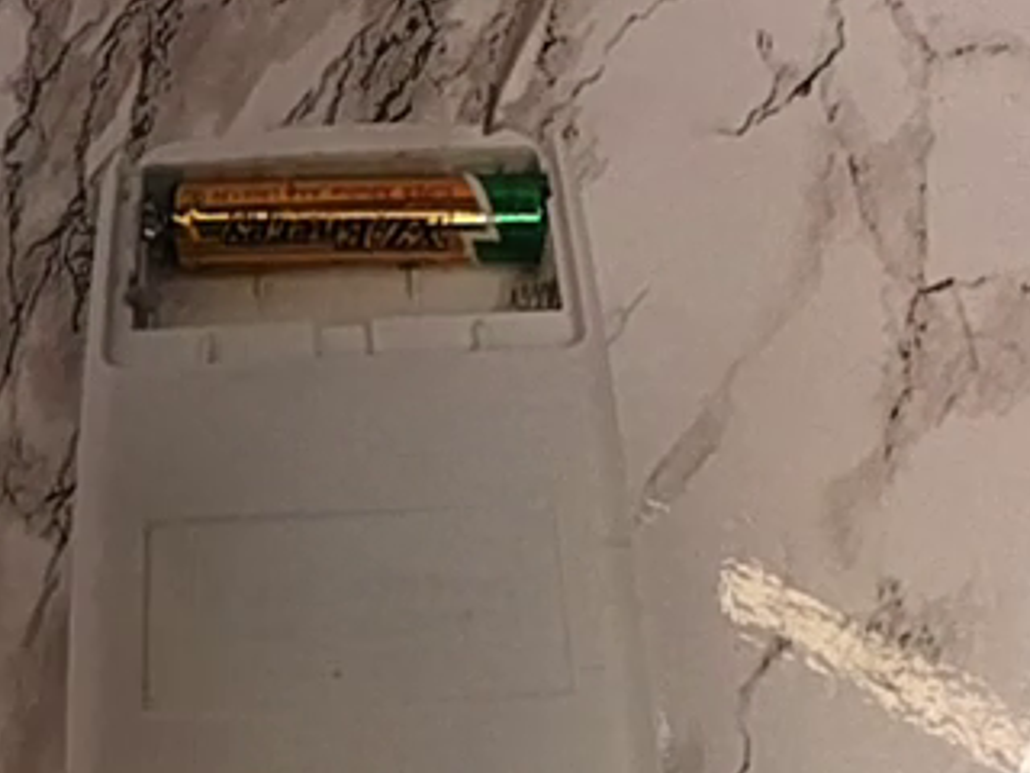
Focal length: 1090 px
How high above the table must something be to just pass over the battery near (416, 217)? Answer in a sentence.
Its top is 59 mm up.
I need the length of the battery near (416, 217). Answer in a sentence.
It comes to about 42 mm.
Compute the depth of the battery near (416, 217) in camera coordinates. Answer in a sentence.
The camera is 116 mm from the battery near (416, 217).
